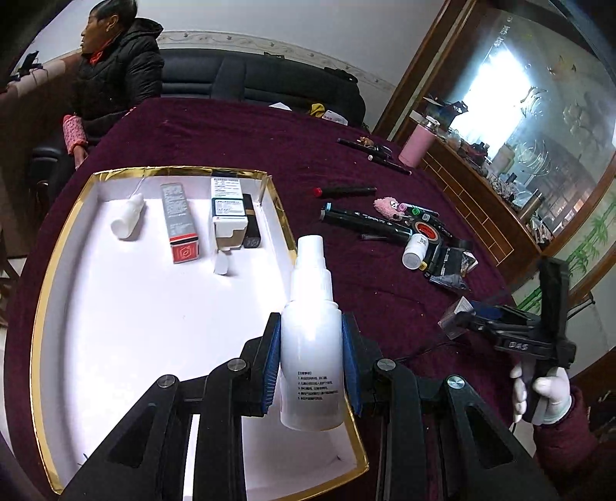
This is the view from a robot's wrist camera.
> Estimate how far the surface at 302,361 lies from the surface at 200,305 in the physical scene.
132 mm
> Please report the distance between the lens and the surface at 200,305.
185 mm
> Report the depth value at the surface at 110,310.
146 mm
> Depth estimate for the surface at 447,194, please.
1055 mm
